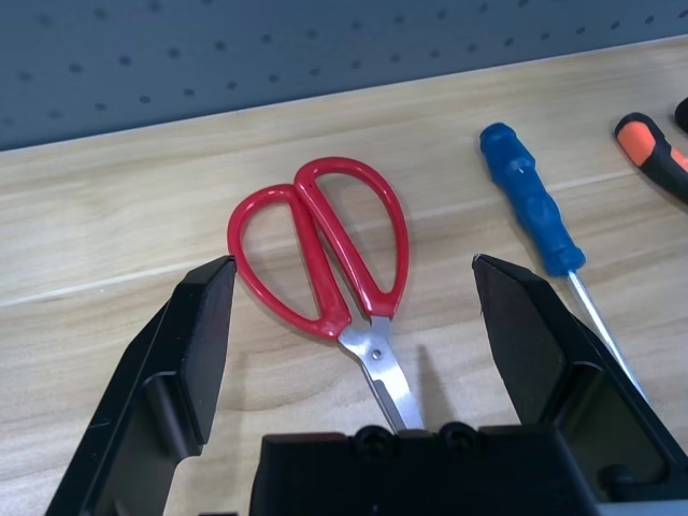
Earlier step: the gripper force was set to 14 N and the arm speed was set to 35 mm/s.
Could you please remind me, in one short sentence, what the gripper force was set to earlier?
The gripper force was set to 14 N.
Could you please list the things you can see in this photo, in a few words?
Scissors, blue-handled tool, black-and-orange handle, black gripper, wooden surface, dotted blue-grey panel
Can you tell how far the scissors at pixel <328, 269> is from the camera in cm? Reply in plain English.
Roughly 20.6 cm.
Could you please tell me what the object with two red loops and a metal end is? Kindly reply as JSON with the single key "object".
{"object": "scissors"}
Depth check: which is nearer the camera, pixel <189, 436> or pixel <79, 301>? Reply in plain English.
Pixel <189, 436> is closer to the camera.
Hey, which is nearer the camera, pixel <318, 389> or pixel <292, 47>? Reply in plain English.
Should be pixel <318, 389>.
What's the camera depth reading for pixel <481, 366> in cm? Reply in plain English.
18.8 cm, roughly.
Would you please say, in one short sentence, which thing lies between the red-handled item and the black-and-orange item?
The tool with a blue handle and a thin metal shaft lies between them.
